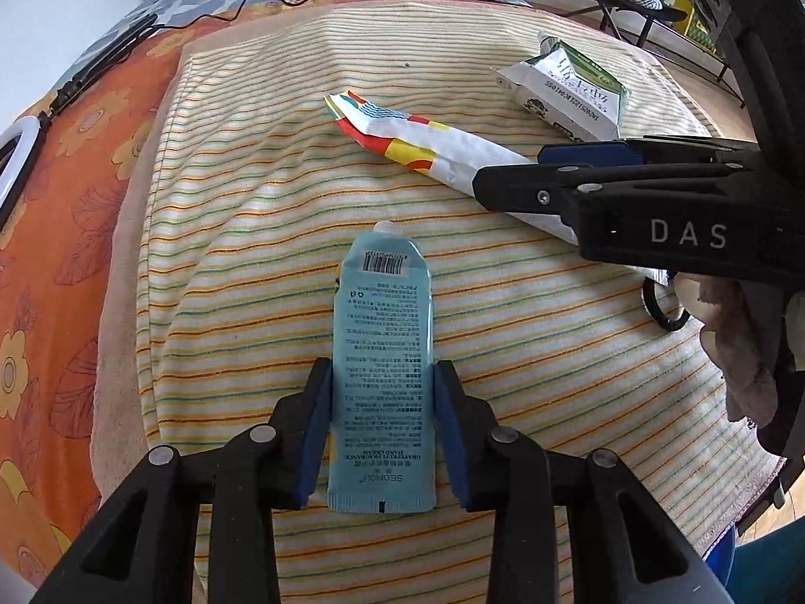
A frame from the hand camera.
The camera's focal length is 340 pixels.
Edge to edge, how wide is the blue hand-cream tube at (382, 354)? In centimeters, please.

roughly 3.4 centimeters

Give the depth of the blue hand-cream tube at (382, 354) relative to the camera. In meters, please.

The blue hand-cream tube at (382, 354) sits about 0.115 meters away.

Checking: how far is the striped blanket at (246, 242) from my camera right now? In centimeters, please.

I'd estimate 14.7 centimeters.

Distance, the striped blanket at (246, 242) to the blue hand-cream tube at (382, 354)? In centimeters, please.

Best guess: 8.1 centimeters.

